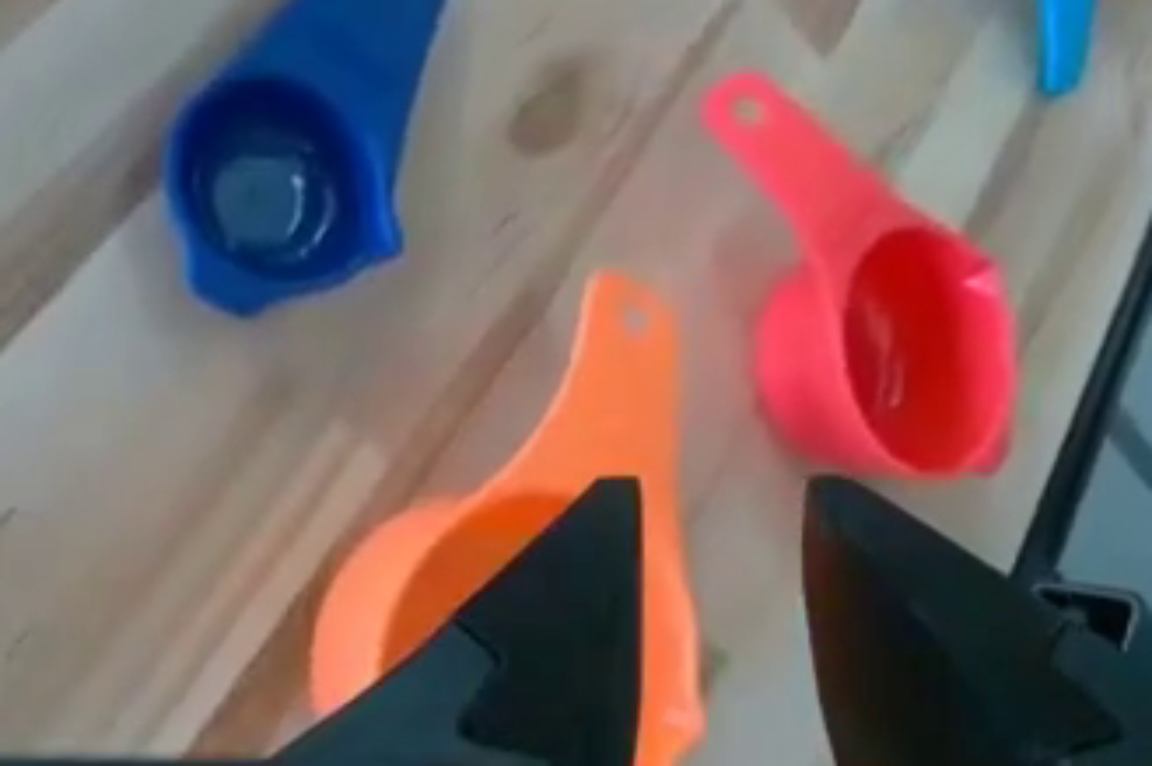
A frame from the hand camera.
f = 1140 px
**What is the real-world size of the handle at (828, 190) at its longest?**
6.7 centimeters.

